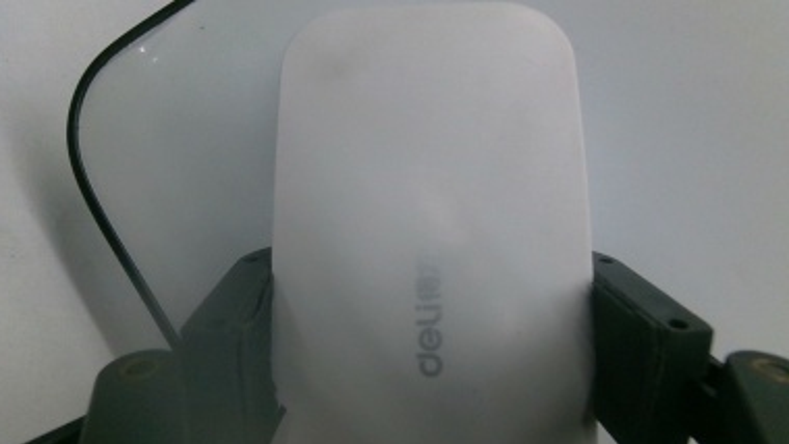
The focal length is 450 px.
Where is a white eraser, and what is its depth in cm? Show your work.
Pixel: (432, 268)
Edges: (275, 251), (588, 251)
Apparent size = 588 - 275 = 313 px
True size ≈ 5.6 cm
Distance from the camera = focal length * true size / apparent size = 450 * 5.6 / 313 = 8.1 cm
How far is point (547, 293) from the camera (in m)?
0.08
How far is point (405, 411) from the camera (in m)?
0.07
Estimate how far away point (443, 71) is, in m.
0.09
